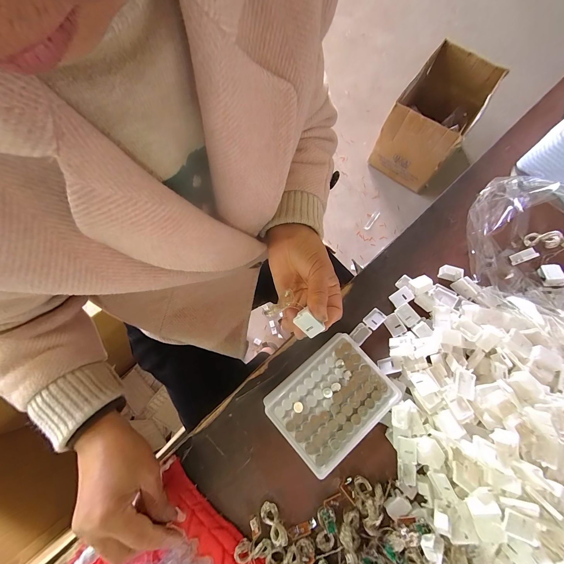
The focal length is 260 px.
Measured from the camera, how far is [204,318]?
15.93 inches

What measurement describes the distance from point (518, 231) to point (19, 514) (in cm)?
108.7

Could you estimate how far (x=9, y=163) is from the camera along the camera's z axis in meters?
0.155

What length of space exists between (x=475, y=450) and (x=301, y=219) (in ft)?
0.959

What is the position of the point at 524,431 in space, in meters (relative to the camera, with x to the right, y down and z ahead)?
(0.242, 0.150, 0.257)

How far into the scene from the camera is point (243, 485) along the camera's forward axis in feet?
0.997

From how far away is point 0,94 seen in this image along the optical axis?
0.116 m

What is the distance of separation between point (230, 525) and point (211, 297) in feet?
0.930

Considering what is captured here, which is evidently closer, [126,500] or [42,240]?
[42,240]

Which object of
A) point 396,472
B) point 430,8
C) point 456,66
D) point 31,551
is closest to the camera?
point 396,472

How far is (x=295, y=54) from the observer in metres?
0.208

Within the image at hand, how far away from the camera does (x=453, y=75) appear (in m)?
0.995

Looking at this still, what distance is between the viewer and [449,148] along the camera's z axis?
92.0 cm

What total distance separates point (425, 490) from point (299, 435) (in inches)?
6.05

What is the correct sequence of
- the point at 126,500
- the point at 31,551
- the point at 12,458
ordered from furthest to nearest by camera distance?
the point at 12,458
the point at 31,551
the point at 126,500

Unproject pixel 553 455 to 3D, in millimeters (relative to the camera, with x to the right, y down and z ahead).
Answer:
(253, 161, 239)

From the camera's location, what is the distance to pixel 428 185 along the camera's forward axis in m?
1.146

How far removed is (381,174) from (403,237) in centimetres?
97.7

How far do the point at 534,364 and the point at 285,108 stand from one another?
37.0 cm

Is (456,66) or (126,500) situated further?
(456,66)

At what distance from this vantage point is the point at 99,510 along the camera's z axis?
226 millimetres

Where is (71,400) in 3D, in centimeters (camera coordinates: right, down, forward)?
(-21.4, 12.0, 26.1)
